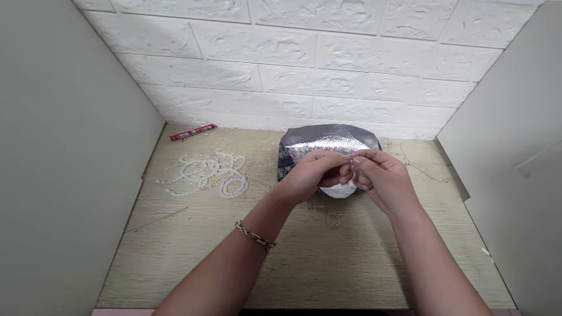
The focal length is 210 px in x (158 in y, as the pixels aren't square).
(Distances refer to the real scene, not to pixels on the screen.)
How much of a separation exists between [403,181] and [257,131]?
0.390m

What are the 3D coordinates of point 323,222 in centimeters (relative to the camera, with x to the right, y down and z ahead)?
(6.8, 13.4, 33.6)

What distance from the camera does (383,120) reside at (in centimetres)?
43.8

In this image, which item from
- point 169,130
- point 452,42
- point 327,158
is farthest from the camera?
point 169,130

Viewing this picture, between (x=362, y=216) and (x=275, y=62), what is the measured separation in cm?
38.2

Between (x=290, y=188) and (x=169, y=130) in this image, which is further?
(x=169, y=130)

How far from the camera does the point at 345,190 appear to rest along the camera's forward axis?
1.062 ft

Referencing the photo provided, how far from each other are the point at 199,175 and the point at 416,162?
1.443 feet

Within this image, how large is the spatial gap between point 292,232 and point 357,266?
0.353 ft

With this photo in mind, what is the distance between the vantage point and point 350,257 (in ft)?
0.967

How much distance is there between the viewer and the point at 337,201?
359 millimetres

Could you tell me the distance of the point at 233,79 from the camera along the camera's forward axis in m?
0.415

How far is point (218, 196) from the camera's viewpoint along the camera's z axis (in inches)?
15.50

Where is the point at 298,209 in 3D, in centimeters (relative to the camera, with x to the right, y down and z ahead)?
(3.1, 11.2, 35.8)

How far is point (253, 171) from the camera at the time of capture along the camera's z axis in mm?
433

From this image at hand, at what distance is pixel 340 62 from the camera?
33.6 centimetres

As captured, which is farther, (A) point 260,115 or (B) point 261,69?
(A) point 260,115

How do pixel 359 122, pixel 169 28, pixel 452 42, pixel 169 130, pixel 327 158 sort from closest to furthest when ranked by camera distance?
pixel 327 158, pixel 452 42, pixel 169 28, pixel 359 122, pixel 169 130

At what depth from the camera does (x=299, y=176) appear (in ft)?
0.767

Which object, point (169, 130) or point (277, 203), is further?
point (169, 130)

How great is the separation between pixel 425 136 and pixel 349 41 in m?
0.350

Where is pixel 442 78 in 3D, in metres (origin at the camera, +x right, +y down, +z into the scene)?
(0.298, -0.196, 0.319)

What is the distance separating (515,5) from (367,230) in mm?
487
